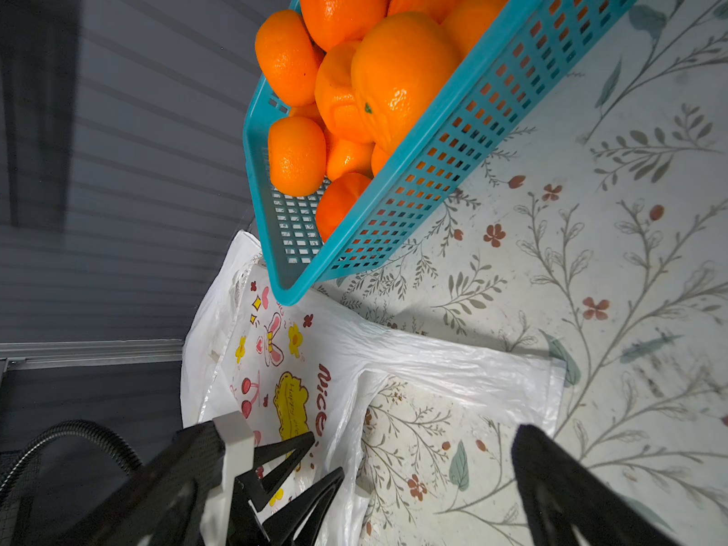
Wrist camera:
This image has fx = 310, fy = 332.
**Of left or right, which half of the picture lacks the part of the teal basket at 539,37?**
Left

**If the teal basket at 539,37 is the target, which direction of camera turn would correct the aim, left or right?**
Right

